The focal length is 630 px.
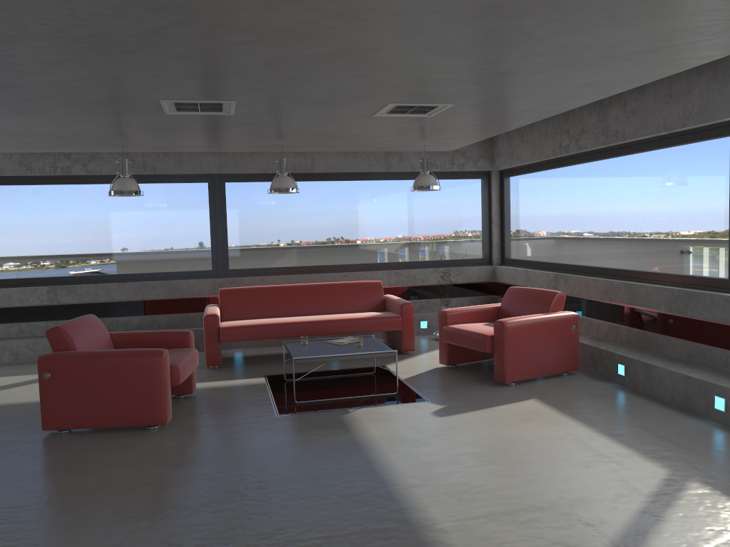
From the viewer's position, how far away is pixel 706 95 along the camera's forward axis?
5.54m

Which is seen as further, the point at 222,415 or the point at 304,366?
the point at 304,366

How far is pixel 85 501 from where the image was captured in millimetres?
3905

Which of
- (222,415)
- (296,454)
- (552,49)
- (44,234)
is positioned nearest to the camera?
(552,49)

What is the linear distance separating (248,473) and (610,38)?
3502 millimetres

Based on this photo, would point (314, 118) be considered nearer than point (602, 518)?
No

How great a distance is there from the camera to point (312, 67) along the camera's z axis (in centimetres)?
392

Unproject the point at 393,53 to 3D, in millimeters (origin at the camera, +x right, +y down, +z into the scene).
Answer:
(163, -1276, 3655)

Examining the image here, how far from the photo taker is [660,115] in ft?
20.1

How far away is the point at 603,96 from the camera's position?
5134mm

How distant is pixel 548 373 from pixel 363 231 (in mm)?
4007

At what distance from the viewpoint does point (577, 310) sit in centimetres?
770

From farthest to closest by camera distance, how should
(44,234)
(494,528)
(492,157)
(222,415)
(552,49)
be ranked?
(492,157)
(44,234)
(222,415)
(552,49)
(494,528)

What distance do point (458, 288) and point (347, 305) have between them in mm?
2149

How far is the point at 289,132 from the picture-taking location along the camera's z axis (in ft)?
21.4

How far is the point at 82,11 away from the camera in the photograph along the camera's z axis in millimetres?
2827

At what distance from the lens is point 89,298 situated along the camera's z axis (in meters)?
8.68

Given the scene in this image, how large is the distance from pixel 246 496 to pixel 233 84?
2711mm

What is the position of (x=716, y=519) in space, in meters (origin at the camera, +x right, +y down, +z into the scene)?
(1.91, 1.34, 3.43)

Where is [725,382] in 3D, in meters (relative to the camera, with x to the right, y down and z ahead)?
(2.92, 0.88, 5.12)

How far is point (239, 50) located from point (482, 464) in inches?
121

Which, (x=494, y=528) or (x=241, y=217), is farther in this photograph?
(x=241, y=217)

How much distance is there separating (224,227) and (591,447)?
20.2 ft
